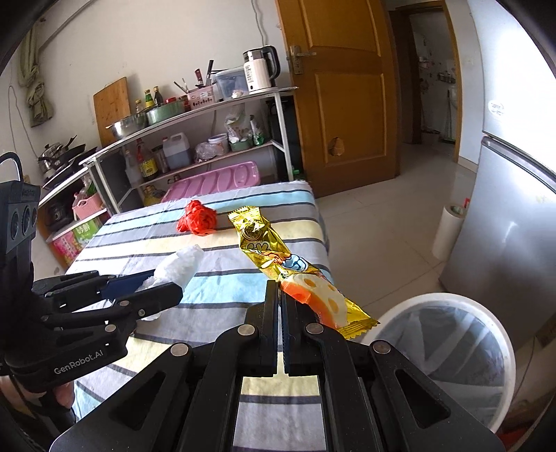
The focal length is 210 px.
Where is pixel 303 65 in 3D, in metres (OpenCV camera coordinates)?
(0.145, -0.898, 0.872)

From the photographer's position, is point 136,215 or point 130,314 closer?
point 130,314

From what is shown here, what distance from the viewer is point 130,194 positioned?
1.143m

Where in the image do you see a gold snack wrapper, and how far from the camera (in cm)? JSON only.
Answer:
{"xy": [288, 264], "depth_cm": 12.8}

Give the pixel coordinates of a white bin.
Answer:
[448, 361]

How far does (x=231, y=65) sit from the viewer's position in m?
1.026

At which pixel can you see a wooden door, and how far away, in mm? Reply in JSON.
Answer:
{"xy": [344, 86], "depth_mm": 988}

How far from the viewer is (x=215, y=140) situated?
1.164 m

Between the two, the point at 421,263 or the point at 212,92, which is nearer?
the point at 421,263

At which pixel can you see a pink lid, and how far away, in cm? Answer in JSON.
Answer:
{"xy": [215, 180], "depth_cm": 106.9}

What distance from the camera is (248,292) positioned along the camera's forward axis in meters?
0.235

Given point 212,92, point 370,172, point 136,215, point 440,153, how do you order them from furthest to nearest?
point 440,153
point 370,172
point 212,92
point 136,215

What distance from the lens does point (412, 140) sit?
215.5 cm

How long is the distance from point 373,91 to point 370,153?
17.19 inches

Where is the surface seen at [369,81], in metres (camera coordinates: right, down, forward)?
(0.578, -0.950, 0.987)

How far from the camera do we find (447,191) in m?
1.229

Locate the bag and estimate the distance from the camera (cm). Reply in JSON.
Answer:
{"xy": [181, 264], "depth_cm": 14.9}

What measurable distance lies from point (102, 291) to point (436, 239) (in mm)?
1099

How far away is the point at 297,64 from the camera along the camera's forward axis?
861 millimetres

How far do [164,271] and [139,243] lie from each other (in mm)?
289

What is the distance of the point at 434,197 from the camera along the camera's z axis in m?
1.188

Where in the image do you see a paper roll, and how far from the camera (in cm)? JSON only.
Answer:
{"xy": [448, 229], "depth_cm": 68.4}

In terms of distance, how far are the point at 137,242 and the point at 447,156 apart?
2.833 meters
